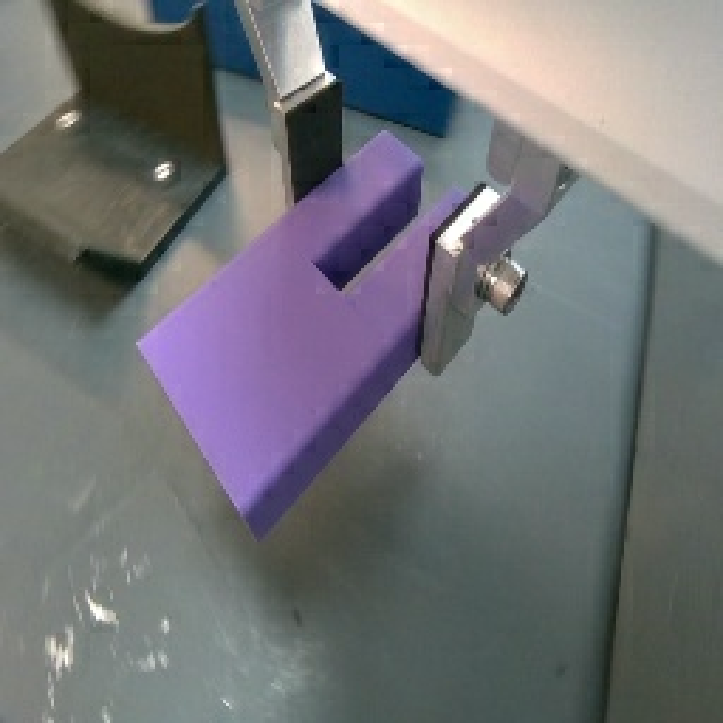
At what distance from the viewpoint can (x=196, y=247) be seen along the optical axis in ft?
0.81

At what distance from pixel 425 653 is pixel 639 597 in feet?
0.27

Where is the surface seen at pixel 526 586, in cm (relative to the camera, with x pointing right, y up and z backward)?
(7.0, -6.8, -17.6)

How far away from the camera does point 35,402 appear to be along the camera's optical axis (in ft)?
0.66

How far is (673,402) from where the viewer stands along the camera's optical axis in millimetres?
197

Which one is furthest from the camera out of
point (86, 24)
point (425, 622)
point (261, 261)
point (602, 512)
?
point (86, 24)

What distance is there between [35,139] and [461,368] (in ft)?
0.91

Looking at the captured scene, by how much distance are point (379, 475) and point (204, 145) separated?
0.601 ft

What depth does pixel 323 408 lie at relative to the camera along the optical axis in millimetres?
120

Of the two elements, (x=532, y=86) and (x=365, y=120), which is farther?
(x=365, y=120)

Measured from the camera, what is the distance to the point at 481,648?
0.17m

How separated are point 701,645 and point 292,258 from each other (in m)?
0.16

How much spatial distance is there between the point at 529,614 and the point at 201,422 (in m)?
0.14

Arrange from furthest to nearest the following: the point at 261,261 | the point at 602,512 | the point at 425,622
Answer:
the point at 602,512
the point at 425,622
the point at 261,261

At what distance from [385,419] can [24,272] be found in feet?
0.66

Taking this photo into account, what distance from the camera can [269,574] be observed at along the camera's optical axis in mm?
173

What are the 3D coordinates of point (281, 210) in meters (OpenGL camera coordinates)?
(-0.043, 0.068, -0.265)

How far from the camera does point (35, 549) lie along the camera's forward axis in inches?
6.78

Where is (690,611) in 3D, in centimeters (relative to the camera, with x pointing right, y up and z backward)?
(11.6, -6.4, -15.0)

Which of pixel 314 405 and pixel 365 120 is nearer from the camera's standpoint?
pixel 314 405

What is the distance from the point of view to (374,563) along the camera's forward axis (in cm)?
17.7

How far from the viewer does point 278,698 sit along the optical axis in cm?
15.5
